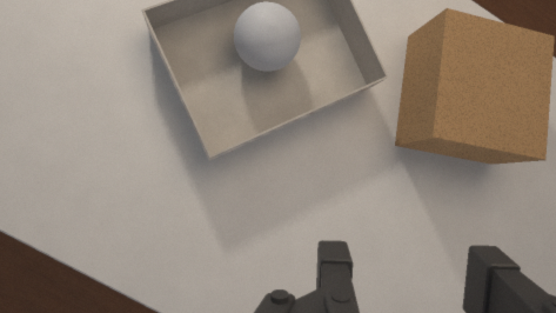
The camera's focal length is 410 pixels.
I need the distance between the fingertips and the box @ x=476, y=90.

About 34.6 cm.

Say the move that gets the fingers lined up with the ball @ x=267, y=37.

6.6 cm left and 10.3 cm up.

Is the gap between the fingertips and the bin @ x=245, y=91 smaller than 20 cm? True or false?

False.

what's the forward distance to the ball @ x=267, y=37 from the fingertips along the gripper's axis

About 28.6 cm.

If the end effector travels 20 cm straight along where it's pointed, does it stop short of the spot at pixel x=294, y=131? True or false?

True.

How far must I push the gripper forward so the fingertips line up with the spot at pixel x=196, y=91?

About 32.5 cm.

In end-effector terms, how much left/right and up/down until the tool tip points at the spot at pixel x=196, y=91?

14.7 cm left and 4.8 cm up.

